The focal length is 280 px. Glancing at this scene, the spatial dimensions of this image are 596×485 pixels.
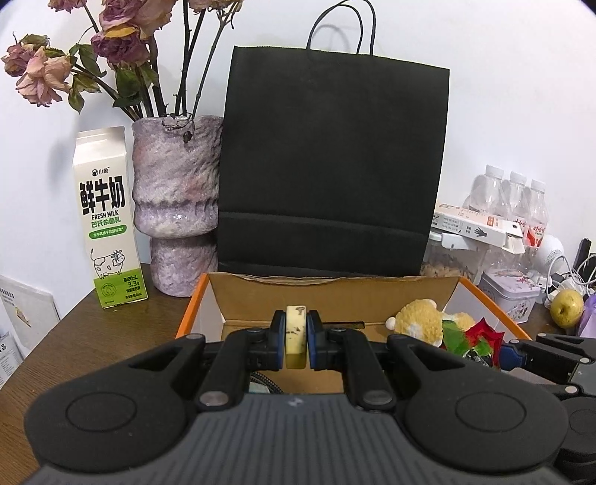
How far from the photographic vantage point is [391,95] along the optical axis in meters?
0.255

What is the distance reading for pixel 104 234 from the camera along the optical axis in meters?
0.284

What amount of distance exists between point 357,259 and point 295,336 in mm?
218

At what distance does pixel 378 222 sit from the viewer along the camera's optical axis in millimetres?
310

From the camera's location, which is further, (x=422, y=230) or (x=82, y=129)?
(x=82, y=129)

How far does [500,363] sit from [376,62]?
304 mm

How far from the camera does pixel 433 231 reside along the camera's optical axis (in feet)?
1.066

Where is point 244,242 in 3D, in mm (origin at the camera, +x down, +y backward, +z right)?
(-8, -327, -61)

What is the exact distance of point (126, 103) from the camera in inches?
10.13

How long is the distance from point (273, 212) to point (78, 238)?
0.470 metres

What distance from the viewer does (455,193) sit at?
15.80 inches

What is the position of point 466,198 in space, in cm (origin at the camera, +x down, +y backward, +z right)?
(-8.6, -40.3, 28.8)

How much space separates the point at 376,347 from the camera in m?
0.093

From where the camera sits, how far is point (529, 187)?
37.1 cm

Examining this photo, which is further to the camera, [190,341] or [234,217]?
[234,217]

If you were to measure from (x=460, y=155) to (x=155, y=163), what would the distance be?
1.451ft

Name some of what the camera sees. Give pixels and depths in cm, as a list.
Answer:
- box (484, 299): 27.5 cm
- bag (332, 164): 29.2 cm

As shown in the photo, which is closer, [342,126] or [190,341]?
[190,341]
